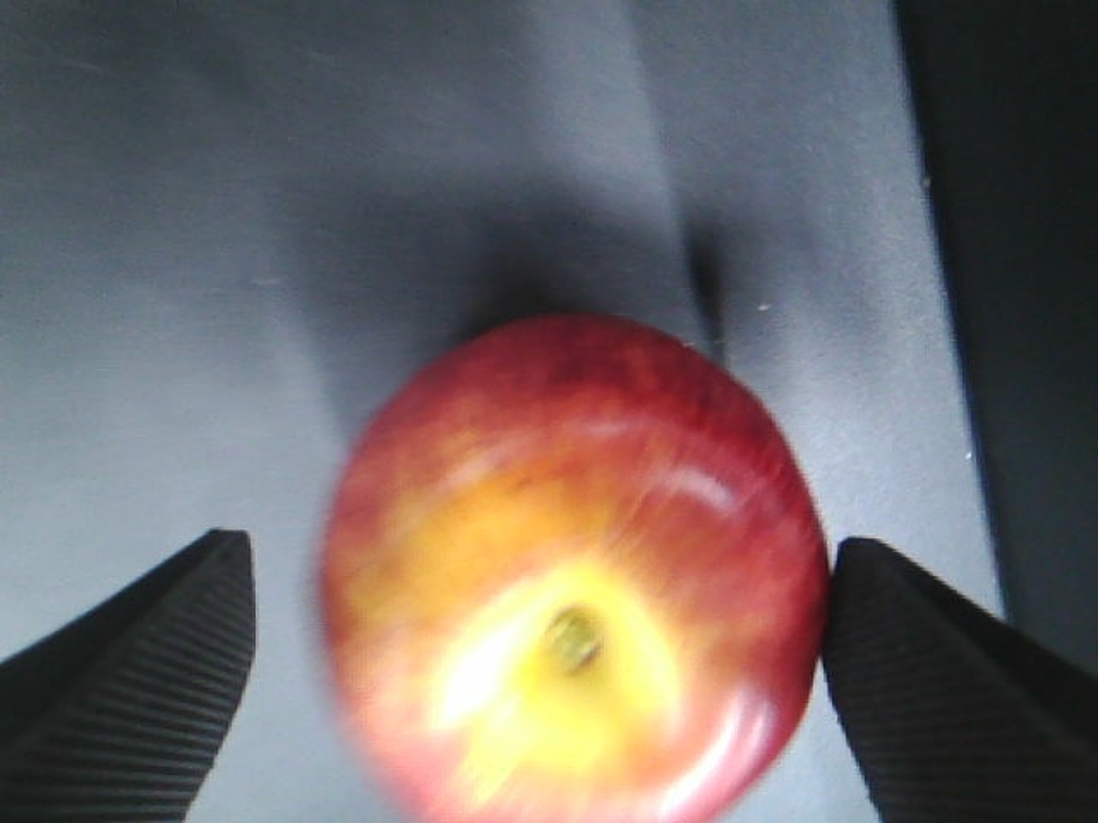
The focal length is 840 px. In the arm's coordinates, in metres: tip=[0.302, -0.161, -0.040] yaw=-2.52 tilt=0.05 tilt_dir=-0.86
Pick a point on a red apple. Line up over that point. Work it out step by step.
Red apple: pixel (584, 516)
Going straight down, the gripper lands at: (556, 597)
Error right in the image ≈ 0.002 m
Error up in the image ≈ 0.017 m
Image right, in the arm's axes = (cos(yaw), sin(yaw)) = (cos(-2.52), sin(-2.52)) = (-0.813, -0.582)
Image up, in the arm's axes = (-sin(yaw), cos(yaw)) = (0.582, -0.813)
Move = error right × image right + error up × image up = 0.002 × (-0.813, -0.582) + 0.017 × (0.582, -0.813) = (0.008, -0.015) m
Target = tip + move = (0.302, -0.161) + (0.008, -0.015) = (0.310, -0.176) m
Distance to move = √(0.008² + (-0.015)²) = 0.017 m
Lined up before moving (within 0.02 m)? 0.017 < 0.02, so yes
